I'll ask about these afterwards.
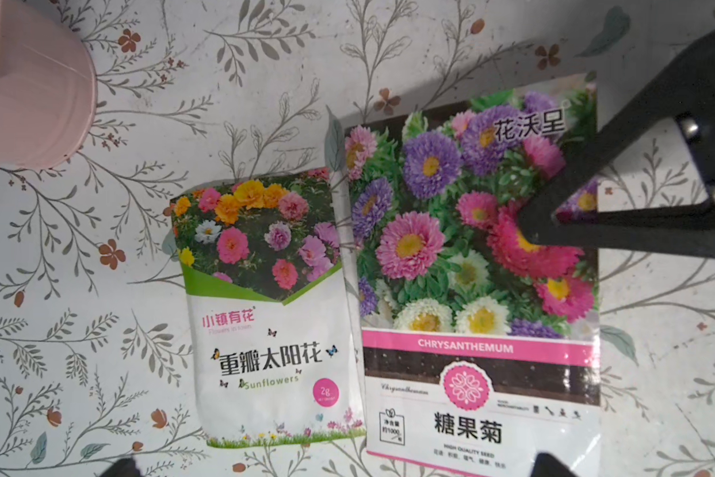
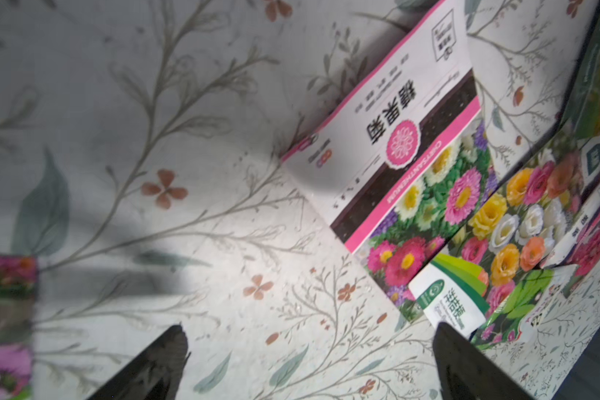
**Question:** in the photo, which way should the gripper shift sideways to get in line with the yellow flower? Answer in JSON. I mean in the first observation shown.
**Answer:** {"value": "left"}

